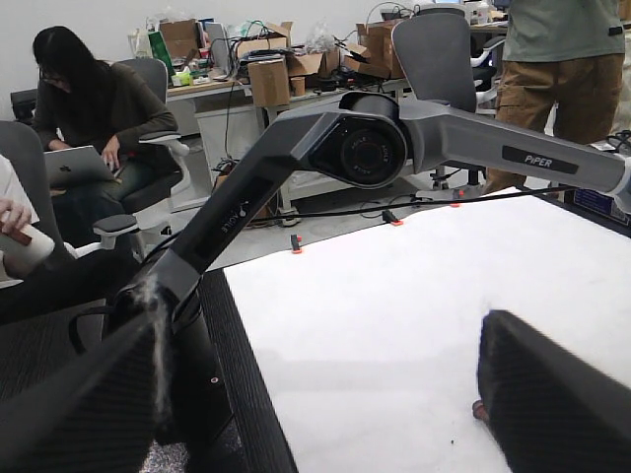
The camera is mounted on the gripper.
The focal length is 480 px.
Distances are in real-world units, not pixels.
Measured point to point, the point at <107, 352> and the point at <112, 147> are 2.27m apart.
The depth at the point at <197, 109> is 3.34m.
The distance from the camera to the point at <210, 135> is 3.32m.
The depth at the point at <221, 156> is 3.36m.
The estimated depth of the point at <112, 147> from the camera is 2.16m.
